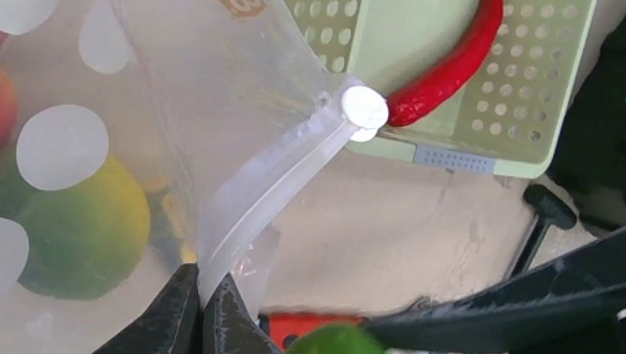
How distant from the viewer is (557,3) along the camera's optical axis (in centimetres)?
45.0

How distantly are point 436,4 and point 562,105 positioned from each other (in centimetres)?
11.4

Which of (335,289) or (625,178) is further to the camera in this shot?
(625,178)

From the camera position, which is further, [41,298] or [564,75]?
[564,75]

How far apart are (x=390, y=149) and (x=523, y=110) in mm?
161

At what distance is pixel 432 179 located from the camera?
1.664ft

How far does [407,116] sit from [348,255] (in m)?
0.116

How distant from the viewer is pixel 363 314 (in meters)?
0.496

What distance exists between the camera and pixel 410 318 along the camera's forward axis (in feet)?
0.687

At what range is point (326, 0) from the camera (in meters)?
0.336

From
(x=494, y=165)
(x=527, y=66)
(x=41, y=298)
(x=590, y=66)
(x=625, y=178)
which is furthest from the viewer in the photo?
(x=590, y=66)

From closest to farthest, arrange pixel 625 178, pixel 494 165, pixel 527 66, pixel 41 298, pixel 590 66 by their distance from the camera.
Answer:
pixel 41 298
pixel 494 165
pixel 527 66
pixel 625 178
pixel 590 66

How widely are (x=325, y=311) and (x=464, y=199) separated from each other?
0.166 meters

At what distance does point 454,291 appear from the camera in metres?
0.565

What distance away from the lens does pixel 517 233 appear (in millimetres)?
605

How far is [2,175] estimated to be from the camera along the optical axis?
0.213 m

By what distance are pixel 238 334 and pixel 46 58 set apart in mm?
188

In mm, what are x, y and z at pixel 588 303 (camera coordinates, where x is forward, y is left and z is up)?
(203, -88, -41)

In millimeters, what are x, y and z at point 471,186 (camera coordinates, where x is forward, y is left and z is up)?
(542, -136, -9)

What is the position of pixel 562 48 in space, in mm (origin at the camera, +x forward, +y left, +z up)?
(445, -174, 91)

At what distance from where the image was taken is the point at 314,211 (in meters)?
0.434

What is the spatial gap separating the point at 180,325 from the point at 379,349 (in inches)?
4.68

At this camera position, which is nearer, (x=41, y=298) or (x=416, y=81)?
(x=41, y=298)
